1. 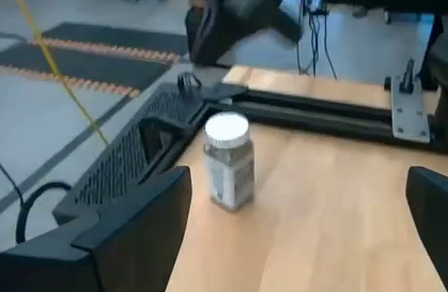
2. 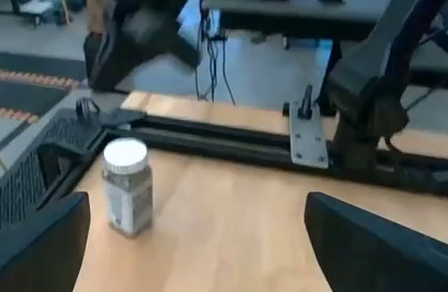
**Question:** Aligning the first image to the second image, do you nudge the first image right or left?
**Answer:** left

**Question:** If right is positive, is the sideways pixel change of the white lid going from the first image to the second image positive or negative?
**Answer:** negative

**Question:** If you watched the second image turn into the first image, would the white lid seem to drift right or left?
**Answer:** right

